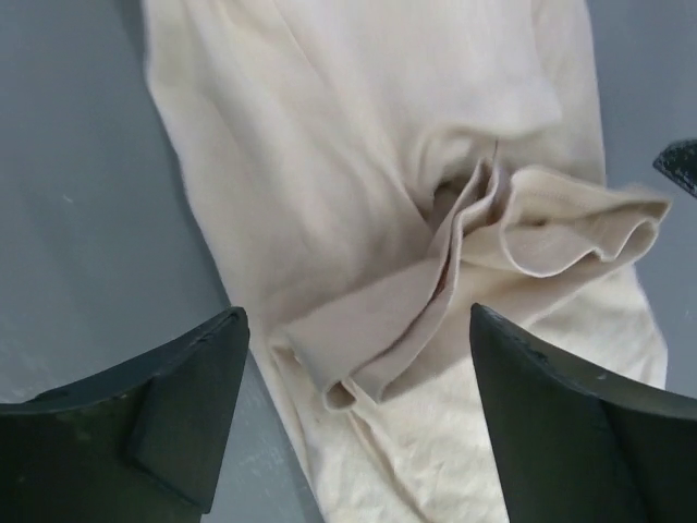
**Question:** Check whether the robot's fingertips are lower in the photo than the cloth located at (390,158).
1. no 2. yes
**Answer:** 2

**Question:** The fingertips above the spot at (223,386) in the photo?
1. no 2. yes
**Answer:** 2

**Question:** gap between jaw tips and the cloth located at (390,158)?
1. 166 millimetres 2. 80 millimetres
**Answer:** 2

